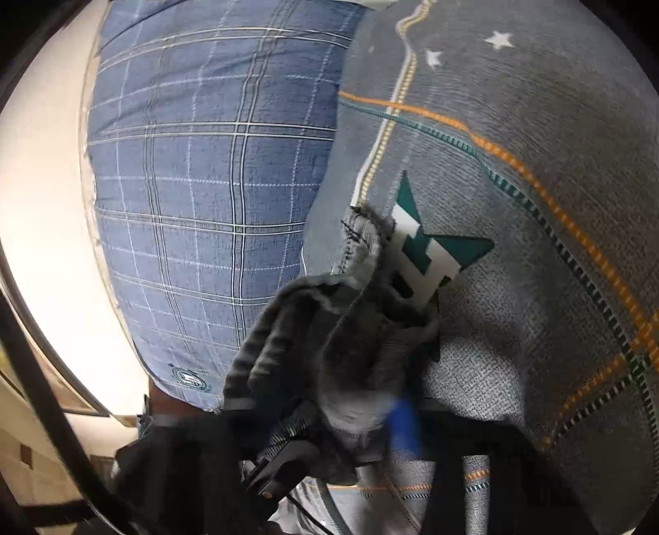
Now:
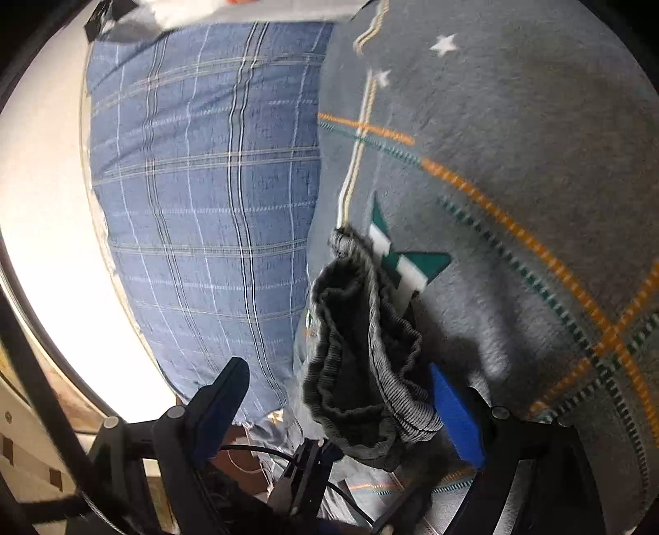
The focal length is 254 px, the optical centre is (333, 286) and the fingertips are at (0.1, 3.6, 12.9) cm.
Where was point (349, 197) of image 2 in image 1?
[370, 176]
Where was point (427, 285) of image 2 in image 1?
[461, 272]
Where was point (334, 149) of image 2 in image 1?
[356, 128]
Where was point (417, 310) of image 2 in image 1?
[445, 298]
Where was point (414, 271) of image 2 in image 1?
[446, 256]
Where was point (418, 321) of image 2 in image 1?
[444, 309]
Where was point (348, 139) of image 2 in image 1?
[375, 118]
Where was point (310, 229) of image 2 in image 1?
[310, 212]
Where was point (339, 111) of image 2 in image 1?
[365, 91]
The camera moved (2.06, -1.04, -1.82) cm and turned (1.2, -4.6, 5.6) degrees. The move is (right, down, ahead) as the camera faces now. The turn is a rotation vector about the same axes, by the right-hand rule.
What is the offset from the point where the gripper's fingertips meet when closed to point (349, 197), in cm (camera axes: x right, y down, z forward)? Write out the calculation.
In image 1: (370, 176)
Lens distortion: small
Corrected for the turn = (370, 176) rotated by (-1.2, 4.6, -5.6) degrees = (380, 177)
Parallax in x = 380 − 349 = 31 px
Pixels from centre = 380 − 333 = 47 px
Depth = (focal length × move right − pixels from centre × move ahead) / parallax = (254 × 2.06 − 47 × (-1.82)) / 31 = (523.24 − (-85.54)) / 31 = 608.78 / 31 = 19.6 cm
Right of the camera ≈ 1.2 cm
Down from the camera ≈ -7.2 cm
Offset = (right, down, depth) − fingertips = (1.2, -7.2, 19.6) − (0.1, 3.6, 12.9) = (1.1, -10.8, 6.7) cm
If I closed now, would that point be between the fingertips? no
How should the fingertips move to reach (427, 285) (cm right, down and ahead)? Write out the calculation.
In image 1: (461, 272)
Lens distortion: too large to triangulate
Estimated depth ≈ 12.5 cm
Right of the camera ≈ 4.9 cm
Down from the camera ≈ -0.1 cm
Offset = (right, down, depth) − fingertips = (4.9, -0.1, 12.5) − (0.1, 3.6, 12.9) = (4.8, -3.7, -0.4) cm
If I closed now, would that point be between the fingertips? no
